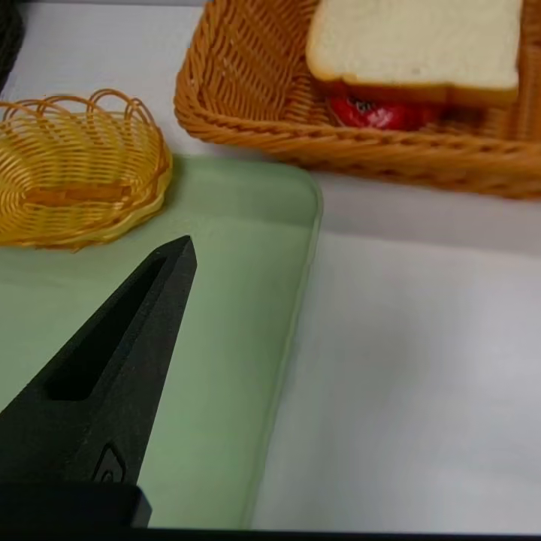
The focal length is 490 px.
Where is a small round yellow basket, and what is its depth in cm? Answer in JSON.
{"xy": [55, 181], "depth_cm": 36.0}
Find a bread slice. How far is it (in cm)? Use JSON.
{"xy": [422, 51], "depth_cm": 29.8}
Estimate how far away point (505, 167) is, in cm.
24.2
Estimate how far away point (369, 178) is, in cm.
34.2
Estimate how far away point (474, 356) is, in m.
0.29
